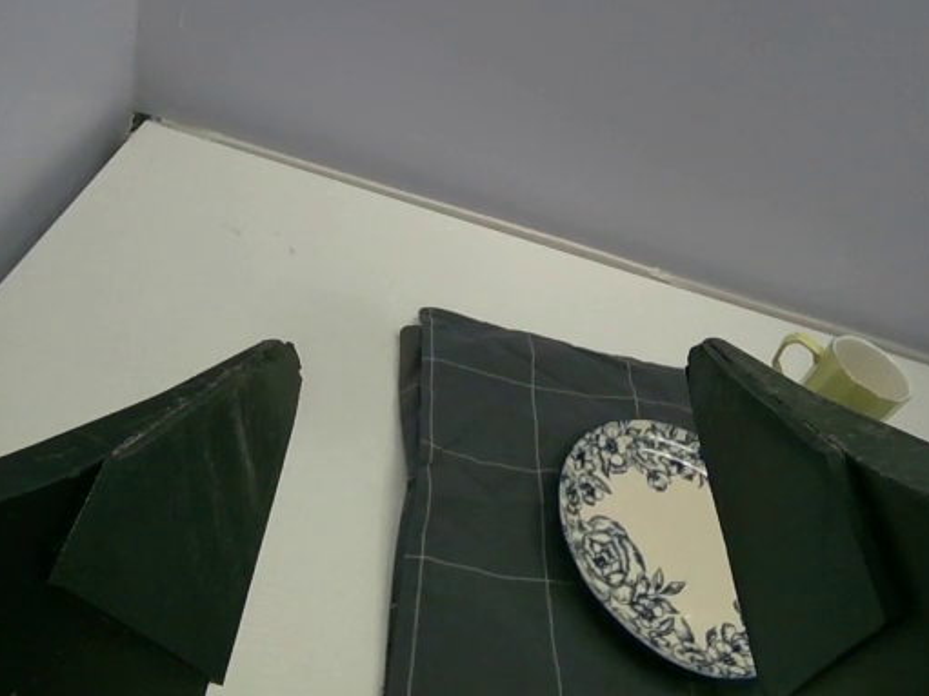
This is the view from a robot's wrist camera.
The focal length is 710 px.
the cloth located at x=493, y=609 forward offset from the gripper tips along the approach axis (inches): 1.4
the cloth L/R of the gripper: left
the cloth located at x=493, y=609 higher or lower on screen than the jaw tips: lower
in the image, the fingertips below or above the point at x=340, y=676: above
